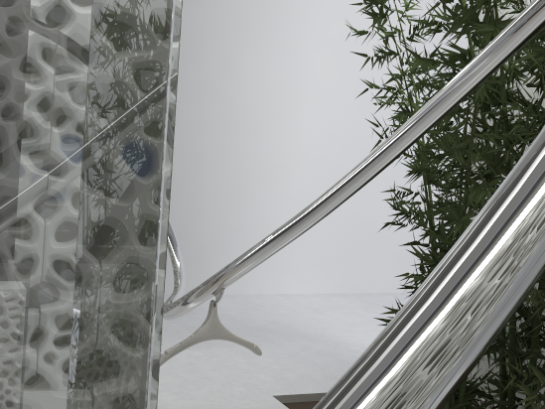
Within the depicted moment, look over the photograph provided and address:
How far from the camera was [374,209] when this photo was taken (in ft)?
31.0

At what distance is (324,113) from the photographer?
913 cm

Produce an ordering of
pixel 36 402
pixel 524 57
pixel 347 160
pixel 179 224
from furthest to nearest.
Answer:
pixel 347 160
pixel 179 224
pixel 524 57
pixel 36 402

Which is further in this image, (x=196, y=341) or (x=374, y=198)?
(x=374, y=198)

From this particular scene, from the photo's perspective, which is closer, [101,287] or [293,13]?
[101,287]

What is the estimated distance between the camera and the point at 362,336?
726 cm

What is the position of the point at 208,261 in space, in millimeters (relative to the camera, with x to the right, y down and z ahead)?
(-627, 560, 8804)

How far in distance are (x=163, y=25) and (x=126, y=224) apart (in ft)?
1.08

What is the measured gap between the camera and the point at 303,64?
8996mm

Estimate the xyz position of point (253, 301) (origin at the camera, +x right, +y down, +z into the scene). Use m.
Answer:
(-0.18, 0.93, 8.60)

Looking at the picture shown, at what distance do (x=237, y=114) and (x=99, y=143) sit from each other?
7.42 metres

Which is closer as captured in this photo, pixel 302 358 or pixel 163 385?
pixel 163 385

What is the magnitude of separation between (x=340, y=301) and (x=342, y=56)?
8.32 feet

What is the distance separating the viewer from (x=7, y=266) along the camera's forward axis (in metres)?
1.37

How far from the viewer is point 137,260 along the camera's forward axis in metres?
1.45

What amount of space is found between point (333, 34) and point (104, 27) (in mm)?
7896

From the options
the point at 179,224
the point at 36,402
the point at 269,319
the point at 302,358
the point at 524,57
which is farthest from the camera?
the point at 179,224

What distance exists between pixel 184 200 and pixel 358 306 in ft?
6.54

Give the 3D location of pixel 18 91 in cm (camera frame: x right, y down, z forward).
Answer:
(-39, -17, 136)

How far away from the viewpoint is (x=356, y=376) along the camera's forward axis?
545 mm

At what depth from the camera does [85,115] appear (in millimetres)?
1397

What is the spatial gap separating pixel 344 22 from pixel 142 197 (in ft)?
26.2

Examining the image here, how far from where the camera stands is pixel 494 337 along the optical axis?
57 cm
